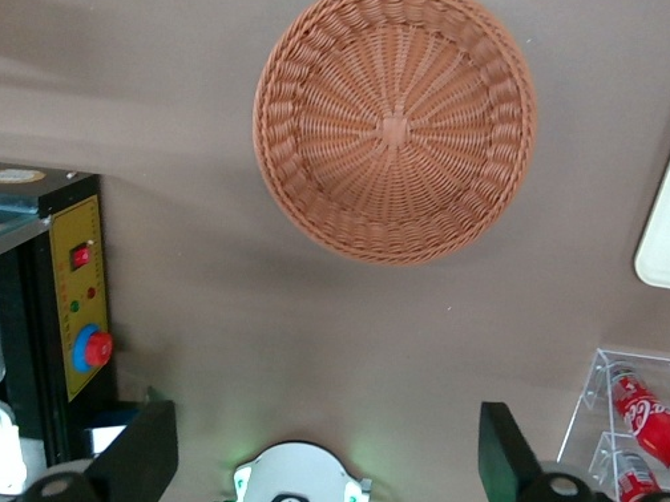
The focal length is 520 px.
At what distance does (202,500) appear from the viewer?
0.812 metres

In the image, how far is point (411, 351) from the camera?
2.245 feet

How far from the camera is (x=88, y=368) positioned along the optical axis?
2.118 feet

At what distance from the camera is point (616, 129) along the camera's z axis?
1.827 feet

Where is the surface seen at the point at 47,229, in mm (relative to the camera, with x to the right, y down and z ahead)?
(-291, -22, 541)

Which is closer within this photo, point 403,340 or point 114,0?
point 114,0

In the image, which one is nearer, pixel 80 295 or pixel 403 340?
pixel 80 295

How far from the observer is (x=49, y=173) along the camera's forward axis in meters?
0.607

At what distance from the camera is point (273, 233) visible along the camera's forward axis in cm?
64.3

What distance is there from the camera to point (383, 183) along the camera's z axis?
0.591 meters

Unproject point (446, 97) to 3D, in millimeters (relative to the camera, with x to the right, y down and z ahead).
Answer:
(121, -168, 553)

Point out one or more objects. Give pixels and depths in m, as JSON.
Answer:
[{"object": "basket", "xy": [394, 117], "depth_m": 0.565}]

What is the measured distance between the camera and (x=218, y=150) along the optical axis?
2.010 feet

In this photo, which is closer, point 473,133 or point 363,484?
point 473,133

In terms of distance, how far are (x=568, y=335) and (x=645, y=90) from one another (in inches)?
12.23

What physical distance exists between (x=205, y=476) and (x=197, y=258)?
1.167ft

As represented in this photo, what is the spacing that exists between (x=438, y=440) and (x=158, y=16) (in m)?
0.646

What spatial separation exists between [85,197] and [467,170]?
436 millimetres
